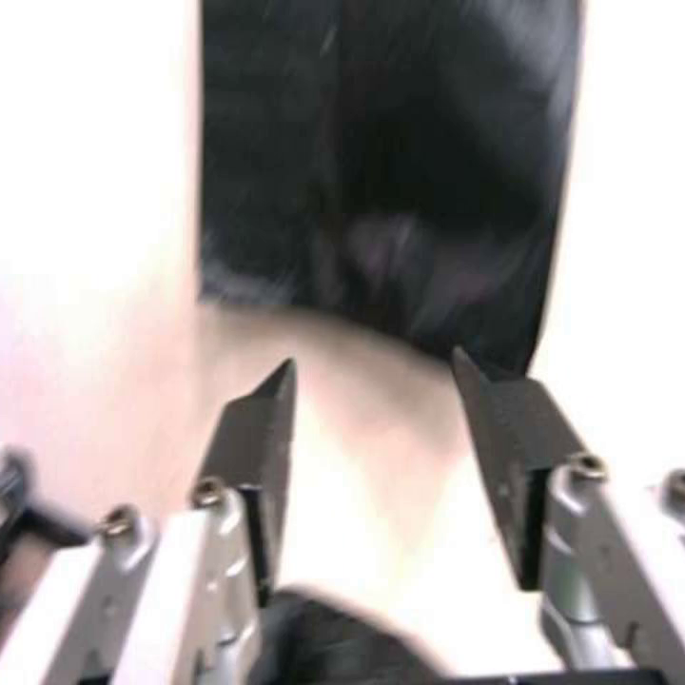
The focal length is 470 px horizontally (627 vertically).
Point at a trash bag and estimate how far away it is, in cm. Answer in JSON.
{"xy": [385, 139], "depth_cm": 36.2}
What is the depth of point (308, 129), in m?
0.385
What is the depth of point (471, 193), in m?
0.339
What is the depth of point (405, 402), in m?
0.477
